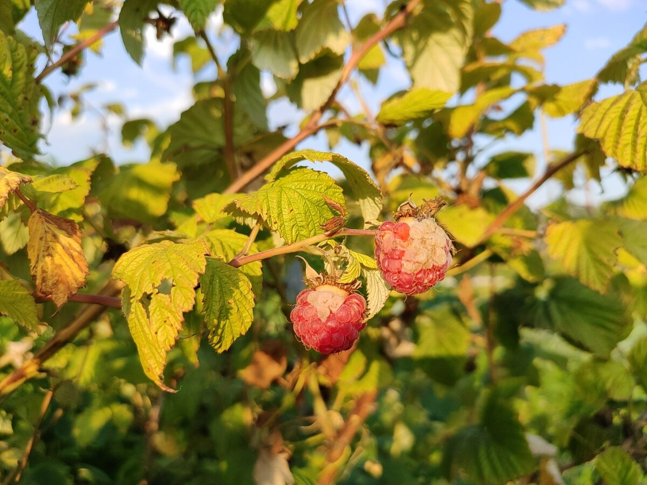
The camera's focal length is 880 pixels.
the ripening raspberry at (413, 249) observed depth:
218 mm
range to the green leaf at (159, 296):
222 mm
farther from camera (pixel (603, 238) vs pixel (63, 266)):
Pixel (603, 238)
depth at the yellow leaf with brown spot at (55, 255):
232 mm
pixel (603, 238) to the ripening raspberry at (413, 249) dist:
152 mm
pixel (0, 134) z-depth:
278 mm
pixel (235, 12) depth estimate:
318 mm
